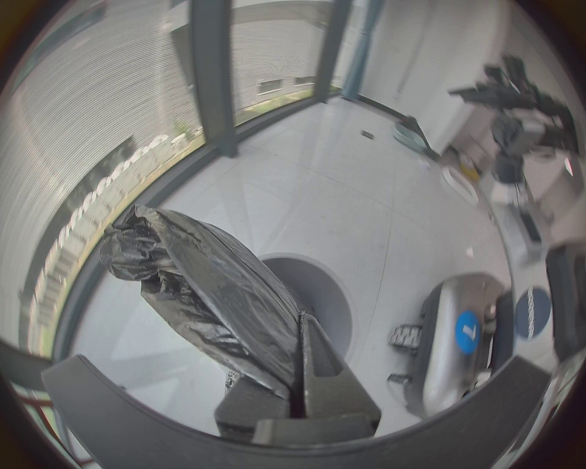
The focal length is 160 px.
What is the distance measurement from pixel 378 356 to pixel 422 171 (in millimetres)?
1358

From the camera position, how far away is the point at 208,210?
57.0cm

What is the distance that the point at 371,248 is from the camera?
57.6 cm

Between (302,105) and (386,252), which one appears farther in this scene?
(302,105)

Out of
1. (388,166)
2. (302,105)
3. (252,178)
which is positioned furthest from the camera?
(302,105)

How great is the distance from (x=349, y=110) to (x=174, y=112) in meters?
1.78

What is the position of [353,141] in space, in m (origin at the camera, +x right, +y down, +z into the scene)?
(0.442, -0.684, 1.022)

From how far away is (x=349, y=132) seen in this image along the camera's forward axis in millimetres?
1099

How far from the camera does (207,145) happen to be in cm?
70.3

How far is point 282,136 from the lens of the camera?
909mm

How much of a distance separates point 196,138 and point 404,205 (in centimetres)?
112.7

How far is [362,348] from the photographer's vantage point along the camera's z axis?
39.2cm

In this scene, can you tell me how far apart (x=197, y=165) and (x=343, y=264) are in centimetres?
76.8

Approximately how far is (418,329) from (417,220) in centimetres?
60.4

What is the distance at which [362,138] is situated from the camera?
1.09 metres

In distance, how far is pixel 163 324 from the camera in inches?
13.80

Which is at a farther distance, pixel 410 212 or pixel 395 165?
pixel 395 165

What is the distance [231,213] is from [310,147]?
630 millimetres

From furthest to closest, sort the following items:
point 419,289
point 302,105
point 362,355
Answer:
point 302,105 > point 419,289 > point 362,355

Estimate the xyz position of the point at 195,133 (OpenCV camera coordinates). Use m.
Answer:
(-0.473, -0.490, 0.614)

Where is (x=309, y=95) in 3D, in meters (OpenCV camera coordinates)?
(0.169, -1.482, 1.351)

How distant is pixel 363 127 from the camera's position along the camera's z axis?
1241 millimetres

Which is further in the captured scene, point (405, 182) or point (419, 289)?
point (405, 182)
